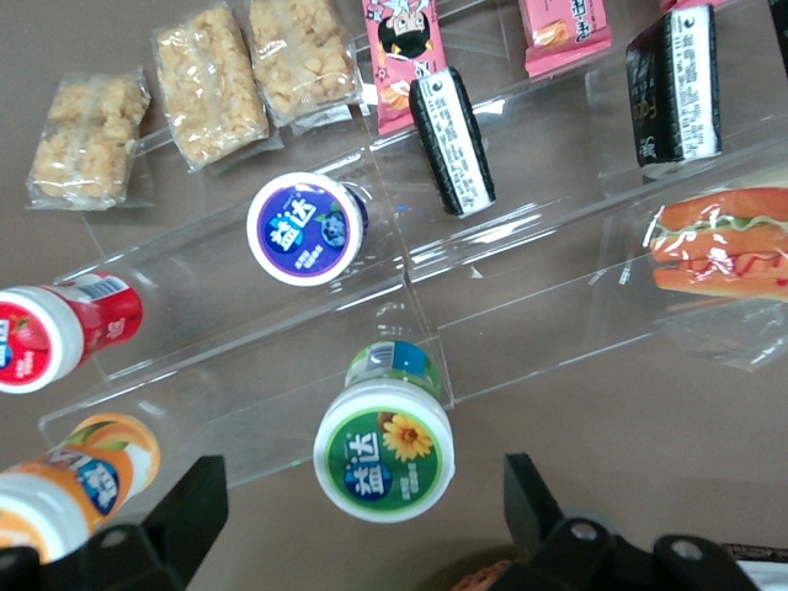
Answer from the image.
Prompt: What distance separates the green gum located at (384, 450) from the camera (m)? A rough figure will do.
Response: Somewhere near 0.18 m.

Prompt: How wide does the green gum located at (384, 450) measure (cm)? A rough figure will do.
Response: It measures about 5 cm.

